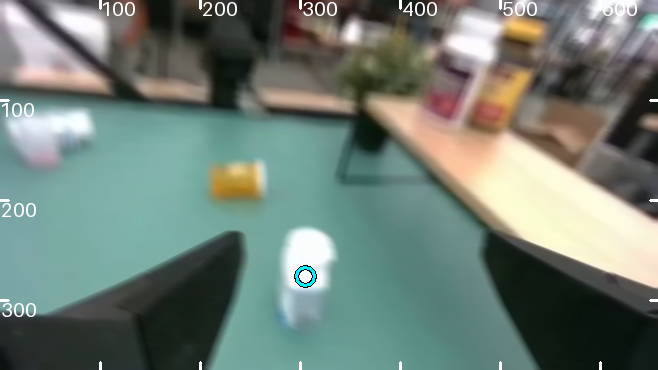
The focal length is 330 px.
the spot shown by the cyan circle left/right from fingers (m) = left: 0.03
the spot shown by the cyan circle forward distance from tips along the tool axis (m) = 0.14
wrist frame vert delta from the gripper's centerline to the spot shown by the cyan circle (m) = down: 0.11
